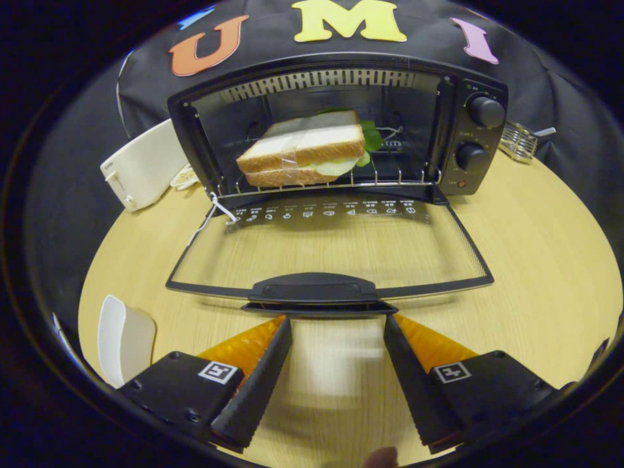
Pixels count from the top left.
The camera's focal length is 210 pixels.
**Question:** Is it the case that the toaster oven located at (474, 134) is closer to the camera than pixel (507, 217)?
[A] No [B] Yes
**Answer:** B

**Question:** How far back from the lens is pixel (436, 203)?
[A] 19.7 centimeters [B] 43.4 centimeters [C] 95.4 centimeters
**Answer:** A

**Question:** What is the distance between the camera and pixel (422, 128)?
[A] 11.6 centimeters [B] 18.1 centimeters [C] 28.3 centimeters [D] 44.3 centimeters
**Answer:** B

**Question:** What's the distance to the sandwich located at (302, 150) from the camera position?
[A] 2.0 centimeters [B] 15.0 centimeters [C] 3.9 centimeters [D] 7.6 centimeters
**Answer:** B

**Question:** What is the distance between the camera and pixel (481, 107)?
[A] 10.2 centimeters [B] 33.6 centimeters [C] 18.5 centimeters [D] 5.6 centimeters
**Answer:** A

